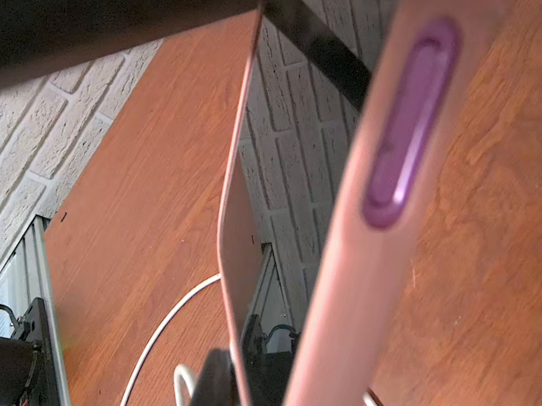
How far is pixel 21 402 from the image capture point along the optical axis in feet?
1.39

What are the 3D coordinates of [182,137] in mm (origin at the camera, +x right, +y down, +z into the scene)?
(-110, -76, 446)

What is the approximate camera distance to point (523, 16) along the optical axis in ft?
0.76

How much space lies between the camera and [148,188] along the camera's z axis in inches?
17.76

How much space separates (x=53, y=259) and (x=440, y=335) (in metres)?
0.55

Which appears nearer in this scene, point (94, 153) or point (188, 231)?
point (188, 231)

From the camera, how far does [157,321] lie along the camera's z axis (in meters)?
0.35

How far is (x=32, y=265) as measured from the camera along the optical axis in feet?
1.96

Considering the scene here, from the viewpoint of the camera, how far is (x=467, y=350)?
19.5 centimetres

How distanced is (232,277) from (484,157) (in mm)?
184

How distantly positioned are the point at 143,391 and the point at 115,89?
51.3cm

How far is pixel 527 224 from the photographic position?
196 millimetres

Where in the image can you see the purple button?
[410,124]

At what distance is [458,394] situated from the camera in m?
0.19

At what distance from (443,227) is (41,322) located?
1.602 ft

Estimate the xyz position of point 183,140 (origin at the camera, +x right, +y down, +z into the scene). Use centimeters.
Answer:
(-10.7, -7.2, 44.0)

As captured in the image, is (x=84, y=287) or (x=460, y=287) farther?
(x=84, y=287)

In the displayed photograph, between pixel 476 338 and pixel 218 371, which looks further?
pixel 476 338
